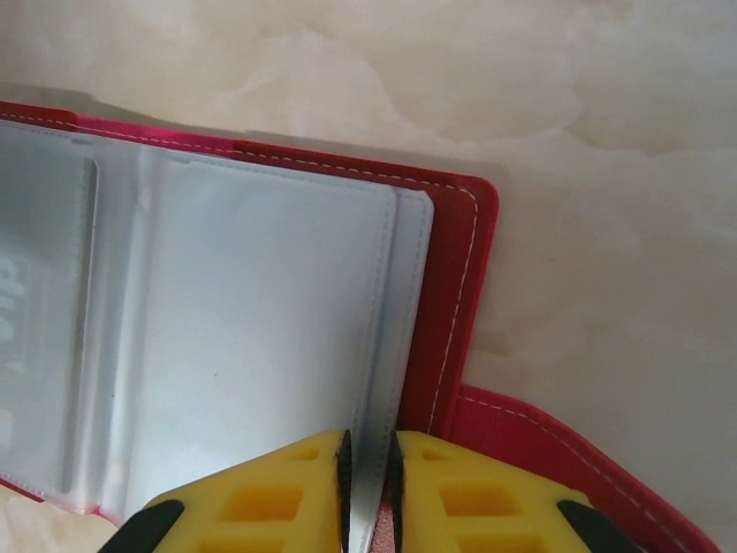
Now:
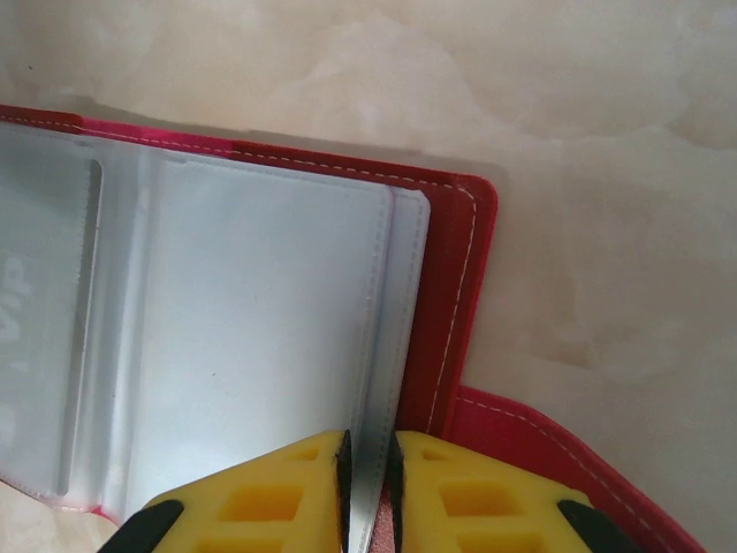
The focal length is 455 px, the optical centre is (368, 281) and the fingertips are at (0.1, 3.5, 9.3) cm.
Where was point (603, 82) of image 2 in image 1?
[508, 88]
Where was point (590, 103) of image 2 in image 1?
[497, 108]
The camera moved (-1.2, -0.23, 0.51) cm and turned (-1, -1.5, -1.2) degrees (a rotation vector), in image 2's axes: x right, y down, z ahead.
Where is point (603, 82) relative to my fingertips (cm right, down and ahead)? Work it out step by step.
In image 1: (508, 88)
Lens distortion: small
With the camera's turn undone = (508, 88) rotated by (1, 1.5, 1.2) degrees = (526, 80)
Shift in x = 526 − 603 = -77 px
Pixels from centre = 526 − 368 = 158 px
Depth = (focal length × move right − pixels from centre × move ahead) / shift = (455 × (-1.2) − 158 × 0.51) / (-77) = (-546 − 80.58) / (-77) = -626.58 / (-77) = 8.1 cm
Right of the camera = (x − centre x) × depth / focal length = (603 − 368) × 8.1 / 455 = 4.2 cm
Down from the camera = (y − centre y) × depth / focal length = (82 − 281) × 8.1 / 455 = -3.5 cm
From the fingertips = (right, down, depth) − fingertips = (4.2, -3.5, 8.1) − (0.1, 3.5, 9.3) = (4.1, -7.0, -1.2) cm
Would the fingertips close on that exact spot? no
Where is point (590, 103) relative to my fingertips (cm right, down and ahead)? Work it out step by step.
In image 1: (497, 108)
Lens distortion: small
With the camera's turn undone = (497, 108) rotated by (1, 1.5, 1.2) degrees = (515, 100)
Shift in x = 515 − 590 = -75 px
Pixels from centre = 515 − 368 = 147 px
Depth = (focal length × move right − pixels from centre × move ahead) / shift = (455 × (-1.2) − 147 × 0.51) / (-75) = (-546 − 74.97) / (-75) = -620.97 / (-75) = 8.3 cm
Right of the camera = (x − centre x) × depth / focal length = (590 − 368) × 8.3 / 455 = 4.0 cm
Down from the camera = (y − centre y) × depth / focal length = (103 − 281) × 8.3 / 455 = -3.2 cm
From the fingertips = (right, down, depth) − fingertips = (4.0, -3.2, 8.3) − (0.1, 3.5, 9.3) = (3.9, -6.7, -1.0) cm
Would the fingertips close on that exact spot? no
